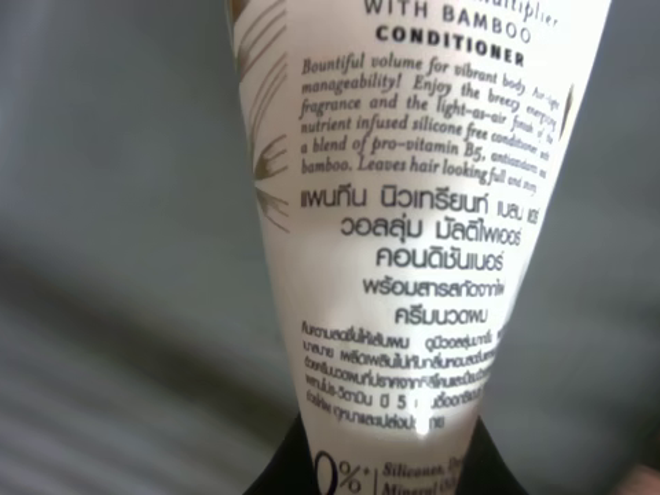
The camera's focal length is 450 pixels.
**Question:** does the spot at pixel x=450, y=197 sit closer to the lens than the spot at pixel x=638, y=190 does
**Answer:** Yes.

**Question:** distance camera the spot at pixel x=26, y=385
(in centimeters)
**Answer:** 16.6 centimetres.

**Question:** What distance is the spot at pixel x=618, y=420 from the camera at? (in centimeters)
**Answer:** 14.5 centimetres.

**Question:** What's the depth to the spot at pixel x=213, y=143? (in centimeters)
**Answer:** 14.3 centimetres.

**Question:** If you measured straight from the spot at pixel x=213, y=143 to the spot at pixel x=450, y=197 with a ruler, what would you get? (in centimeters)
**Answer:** 10.2 centimetres.

